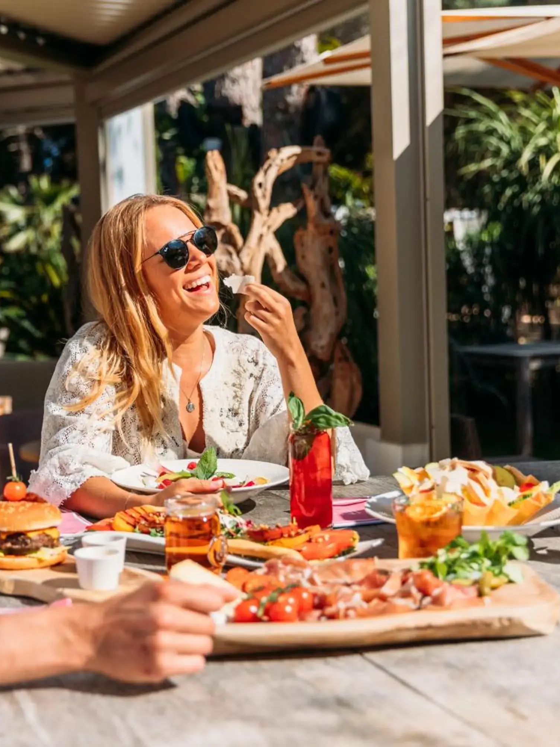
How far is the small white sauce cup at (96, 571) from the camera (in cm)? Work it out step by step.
Endpoints: (75, 566), (123, 566)
Physical span ≈ 7.8 cm
Span in the image = 123 − 75 = 48 px
Focal length ≈ 1070 px
Distance from the camera = focal length × physical span / span in the image = 1070 × 7.8 / 48 = 173.9 cm
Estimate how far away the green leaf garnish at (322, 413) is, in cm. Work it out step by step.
Endpoints: (286, 403), (350, 424)
Physical span ≈ 13.6 cm
Span in the image = √((350 − 286)² + (424 − 403)²) = 67 px
Distance from the camera = focal length × physical span / span in the image = 1070 × 13.6 / 67 = 217.2 cm
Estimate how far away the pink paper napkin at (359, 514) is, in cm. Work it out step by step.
Endpoints: (332, 523), (381, 520)
Physical span ≈ 10.7 cm
Span in the image = √((381 − 332)² + (523 − 520)²) = 49 px
Distance from the camera = focal length × physical span / span in the image = 1070 × 10.7 / 49 = 233.7 cm
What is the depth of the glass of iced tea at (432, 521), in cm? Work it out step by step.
Endpoints: (395, 524), (462, 524)
Physical span ≈ 11.6 cm
Span in the image = 462 − 395 = 67 px
Distance from the camera = focal length × physical span / span in the image = 1070 × 11.6 / 67 = 185.3 cm
